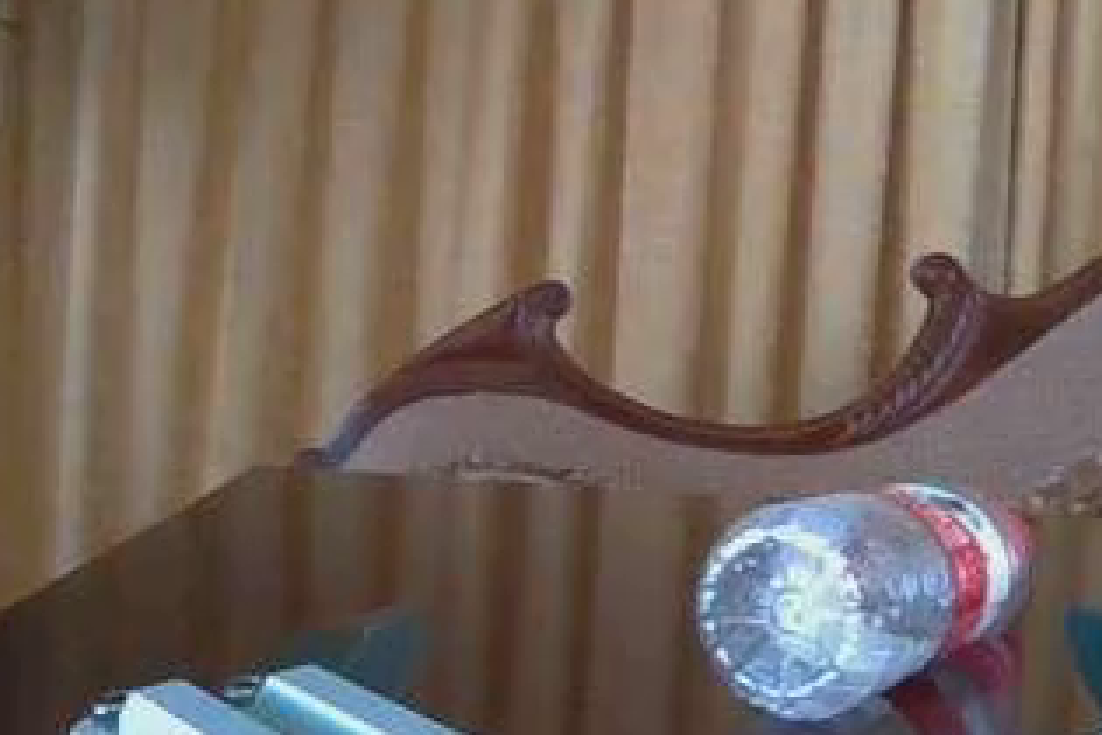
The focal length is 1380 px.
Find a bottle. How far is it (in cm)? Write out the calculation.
Position in the image: (830, 593)
Edges: (816, 498), (910, 674)
Apparent span = sqrt((910 - 816)^2 + (674 - 498)^2) = 200 px
Actual span ≈ 6.1 cm
Distance = focal length * actual span / apparent span = 1380 * 6.1 / 200 = 42.1 cm
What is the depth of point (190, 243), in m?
2.482
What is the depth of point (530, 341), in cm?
196.2
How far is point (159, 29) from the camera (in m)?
2.456
